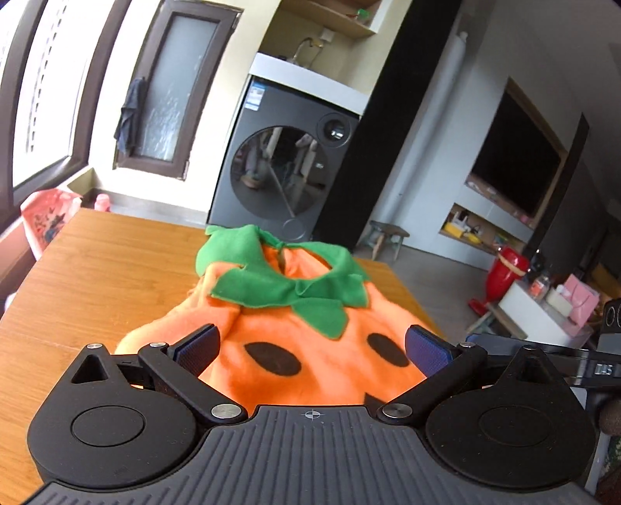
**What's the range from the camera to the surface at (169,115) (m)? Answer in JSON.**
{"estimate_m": 1.280}

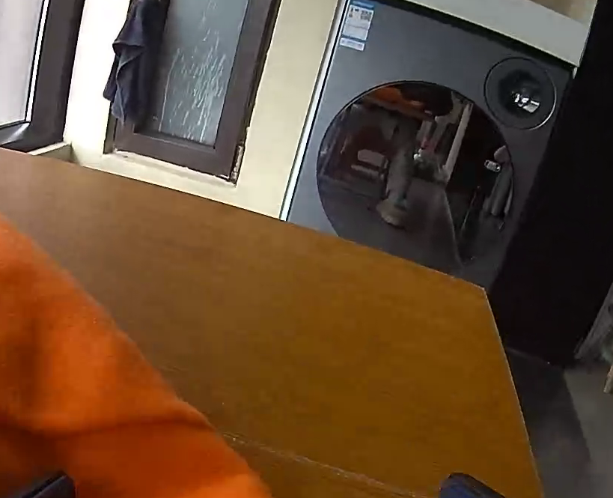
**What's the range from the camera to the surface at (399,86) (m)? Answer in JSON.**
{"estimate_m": 1.420}

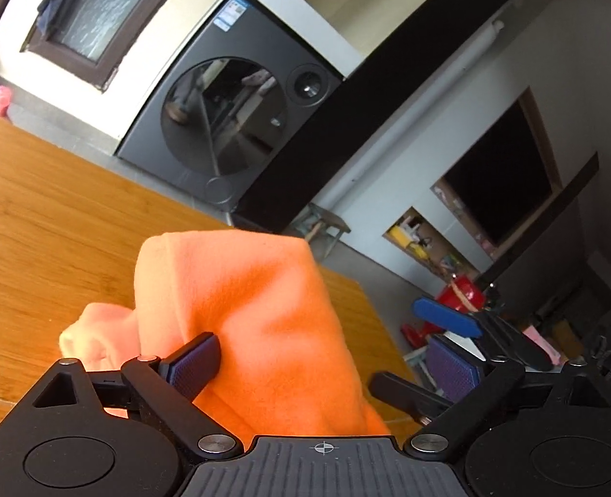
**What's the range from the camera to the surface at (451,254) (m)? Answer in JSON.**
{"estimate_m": 3.518}

